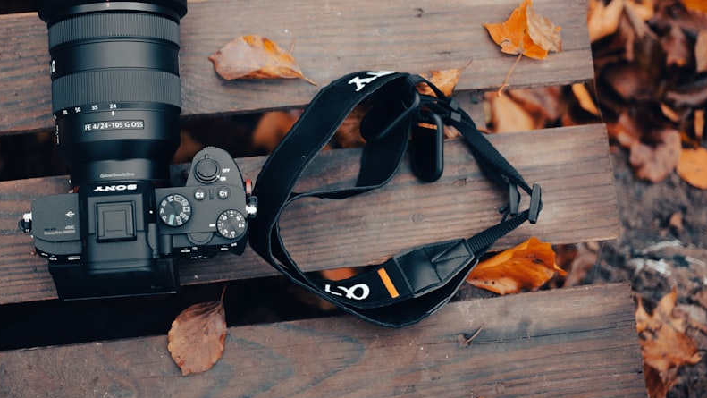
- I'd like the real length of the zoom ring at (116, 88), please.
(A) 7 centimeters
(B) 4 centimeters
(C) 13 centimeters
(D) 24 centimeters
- (A) 7 centimeters
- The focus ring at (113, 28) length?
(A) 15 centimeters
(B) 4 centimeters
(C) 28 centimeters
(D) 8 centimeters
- (D) 8 centimeters
